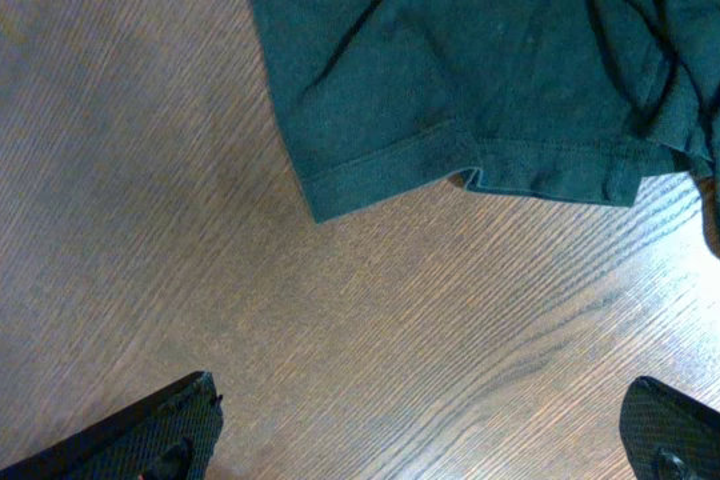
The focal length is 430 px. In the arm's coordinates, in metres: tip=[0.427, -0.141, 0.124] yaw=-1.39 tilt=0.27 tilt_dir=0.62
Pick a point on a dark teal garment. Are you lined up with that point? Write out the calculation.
Dark teal garment: pixel (559, 99)
Spot straight below the gripper: (450, 259)
Error right in the image ≈ 0.049 m
Error up in the image ≈ 0.078 m
Image right, in the arm's axes = (cos(yaw), sin(yaw)) = (cos(-1.39), sin(-1.39)) = (0.180, -0.984)
Image up, in the arm's axes = (-sin(yaw), cos(yaw)) = (0.984, 0.180)
Move = error right · image right + error up · image up = 0.049 · (0.180, -0.984) + 0.078 · (0.984, 0.180) = (0.086, -0.034) m
Goal = tip + move = (0.427, -0.141) + (0.086, -0.034) = (0.513, -0.175) m
Length of the move = √(0.086² + (-0.034)²) = 0.092 m
Lined up (within 0.02 m)? 0.092 ≥ 0.02, so no
